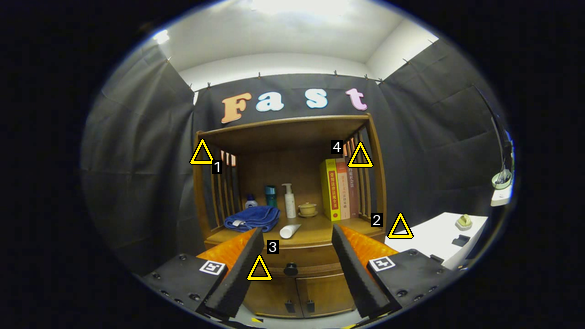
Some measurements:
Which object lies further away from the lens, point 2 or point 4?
Point 2
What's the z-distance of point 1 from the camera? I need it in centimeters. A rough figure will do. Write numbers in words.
Forty-six centimetres
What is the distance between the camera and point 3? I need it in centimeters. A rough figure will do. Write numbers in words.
Thirty-seven centimetres
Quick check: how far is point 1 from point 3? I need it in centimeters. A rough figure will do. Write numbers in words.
Forty-nine centimetres
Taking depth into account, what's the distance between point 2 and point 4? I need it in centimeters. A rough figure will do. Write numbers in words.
One hundred seventeen centimetres
